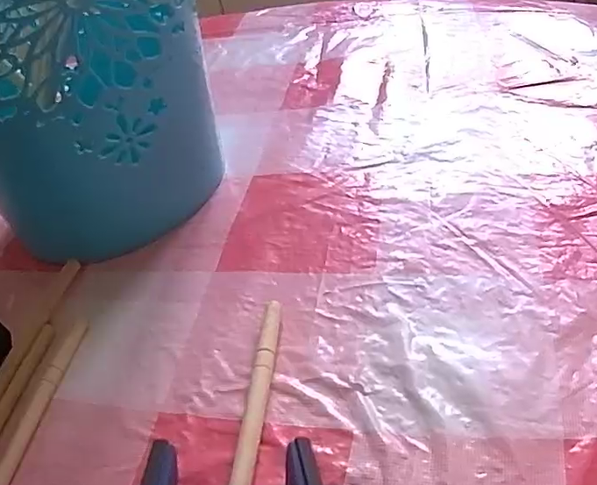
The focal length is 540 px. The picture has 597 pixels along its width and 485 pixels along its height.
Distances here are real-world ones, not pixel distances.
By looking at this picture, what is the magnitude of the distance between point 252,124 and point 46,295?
129 millimetres

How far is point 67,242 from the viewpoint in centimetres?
19.6

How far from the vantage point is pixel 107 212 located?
0.190 m

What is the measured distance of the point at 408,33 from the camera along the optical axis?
0.320m

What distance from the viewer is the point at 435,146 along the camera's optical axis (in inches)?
8.84

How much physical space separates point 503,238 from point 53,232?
166 millimetres

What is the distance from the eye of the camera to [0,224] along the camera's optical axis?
0.786 feet

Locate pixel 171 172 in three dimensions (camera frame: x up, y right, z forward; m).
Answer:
(0.027, -0.047, 0.198)

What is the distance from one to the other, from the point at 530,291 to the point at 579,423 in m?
0.047

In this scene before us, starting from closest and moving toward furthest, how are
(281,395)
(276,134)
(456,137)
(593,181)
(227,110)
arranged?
(281,395)
(593,181)
(456,137)
(276,134)
(227,110)

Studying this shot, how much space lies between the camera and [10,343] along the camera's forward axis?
0.558 feet

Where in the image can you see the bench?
(541, 283)

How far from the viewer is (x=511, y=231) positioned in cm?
17.8

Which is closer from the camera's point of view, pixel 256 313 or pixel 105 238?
pixel 256 313

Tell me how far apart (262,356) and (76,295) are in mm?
83

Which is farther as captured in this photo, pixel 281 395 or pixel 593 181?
pixel 593 181

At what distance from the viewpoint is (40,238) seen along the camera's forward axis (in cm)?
19.7

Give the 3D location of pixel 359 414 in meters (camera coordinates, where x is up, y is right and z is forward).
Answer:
(-0.044, 0.017, 0.136)
